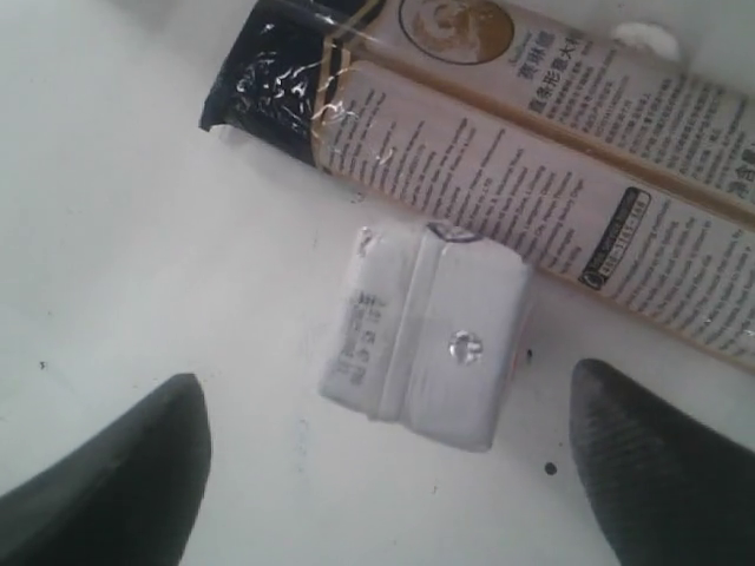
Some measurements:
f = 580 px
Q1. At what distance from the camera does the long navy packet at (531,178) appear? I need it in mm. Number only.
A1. 201

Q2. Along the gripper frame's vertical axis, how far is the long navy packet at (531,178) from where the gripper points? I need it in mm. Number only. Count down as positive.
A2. -29

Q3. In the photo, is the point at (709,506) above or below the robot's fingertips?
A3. below

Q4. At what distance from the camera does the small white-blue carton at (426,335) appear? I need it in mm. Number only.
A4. 132

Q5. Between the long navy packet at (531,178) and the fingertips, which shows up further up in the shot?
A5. the long navy packet at (531,178)

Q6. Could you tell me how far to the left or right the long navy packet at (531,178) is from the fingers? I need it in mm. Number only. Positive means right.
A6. 53

